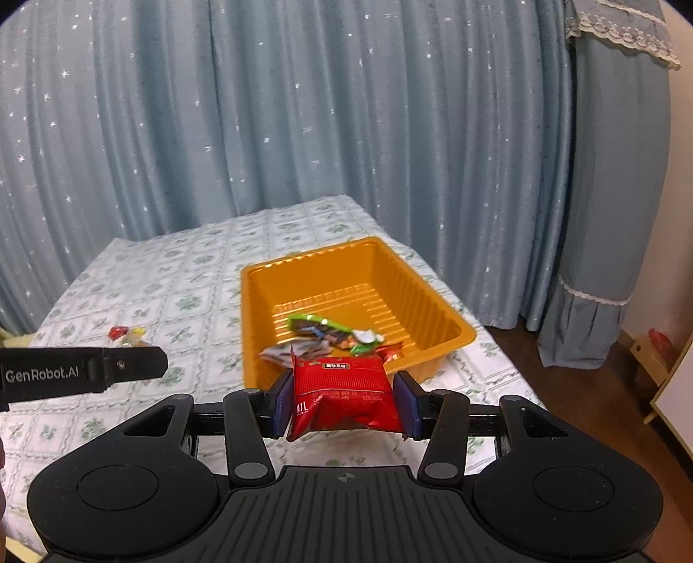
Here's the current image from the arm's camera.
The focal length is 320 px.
Question: am i right that point [156, 261] is further from camera than point [490, 546]
True or false?
Answer: True

Question: Give me the direct distance from point [289, 470] to point [490, 546]. Measure in millimetres.
Answer: 40 mm

Question: i need the depth for point [399, 213]
Measure in millimetres.
Answer: 1085 mm

Question: What is the depth value of point [314, 198]? Measure in millimetres.
Answer: 942 mm

Question: Depth to point [178, 252], please. Measure in millimetres.
Answer: 709 mm

Question: Point [289, 470] or point [421, 338], which one's closer?
Answer: Point [289, 470]

